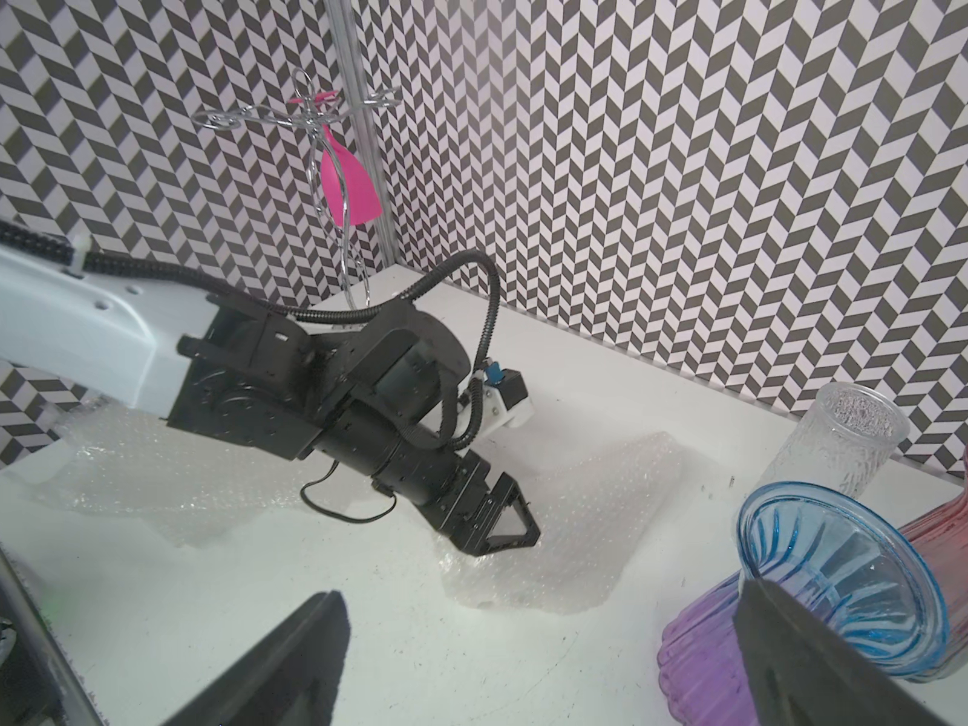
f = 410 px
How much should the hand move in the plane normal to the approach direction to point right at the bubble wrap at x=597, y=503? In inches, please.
4.2 inches right, then 10.0 inches down

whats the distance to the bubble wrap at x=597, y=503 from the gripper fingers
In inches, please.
~16.2 inches

